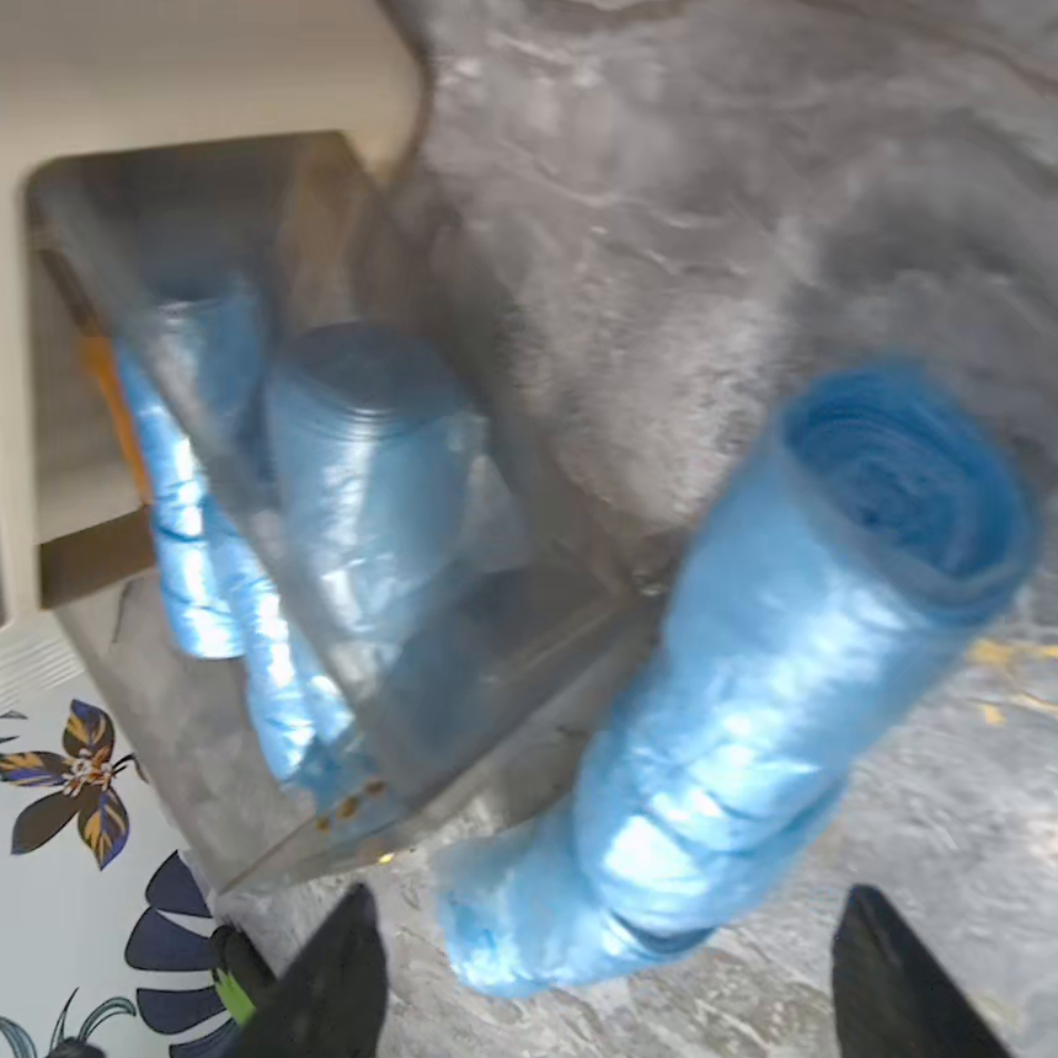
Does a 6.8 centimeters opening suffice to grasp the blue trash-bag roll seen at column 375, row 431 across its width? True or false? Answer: true
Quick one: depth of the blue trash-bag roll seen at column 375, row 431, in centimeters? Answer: 14.6 centimeters
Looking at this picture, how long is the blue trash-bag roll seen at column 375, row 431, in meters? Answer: 0.056 meters
